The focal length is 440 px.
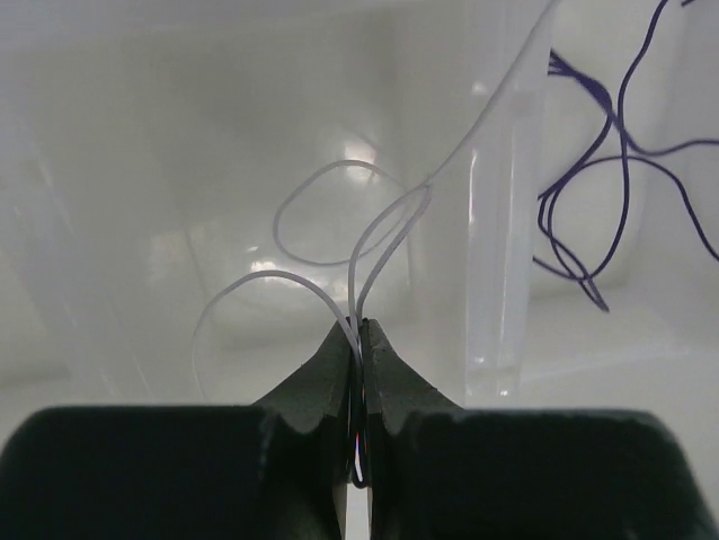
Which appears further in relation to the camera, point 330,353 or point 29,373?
point 29,373

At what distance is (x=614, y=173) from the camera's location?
20.7 centimetres

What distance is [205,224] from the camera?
0.190 metres

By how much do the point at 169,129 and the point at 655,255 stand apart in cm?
23.2

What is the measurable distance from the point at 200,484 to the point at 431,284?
0.184m

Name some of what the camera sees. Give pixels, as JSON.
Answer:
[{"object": "divider wall", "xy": [500, 224]}, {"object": "thin white cable", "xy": [427, 191]}, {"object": "purple cable", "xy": [622, 157]}]

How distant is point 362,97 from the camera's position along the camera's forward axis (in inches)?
6.85

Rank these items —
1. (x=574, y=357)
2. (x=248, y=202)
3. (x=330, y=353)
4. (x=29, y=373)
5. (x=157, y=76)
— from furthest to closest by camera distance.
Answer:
(x=574, y=357) → (x=29, y=373) → (x=248, y=202) → (x=157, y=76) → (x=330, y=353)

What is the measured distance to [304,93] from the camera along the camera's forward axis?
0.170 m

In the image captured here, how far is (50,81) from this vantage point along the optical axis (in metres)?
0.158

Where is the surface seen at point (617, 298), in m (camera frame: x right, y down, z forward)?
(0.143, 0.016, 0.244)

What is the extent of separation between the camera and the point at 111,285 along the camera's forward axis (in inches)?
7.75

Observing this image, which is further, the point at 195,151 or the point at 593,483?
the point at 195,151

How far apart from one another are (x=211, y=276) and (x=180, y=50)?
9.3 cm

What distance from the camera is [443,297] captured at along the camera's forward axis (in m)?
0.202

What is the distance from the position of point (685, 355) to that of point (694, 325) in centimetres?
2.4

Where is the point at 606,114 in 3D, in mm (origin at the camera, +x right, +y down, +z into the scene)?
(108, -68, 193)

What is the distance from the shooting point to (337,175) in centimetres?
18.7
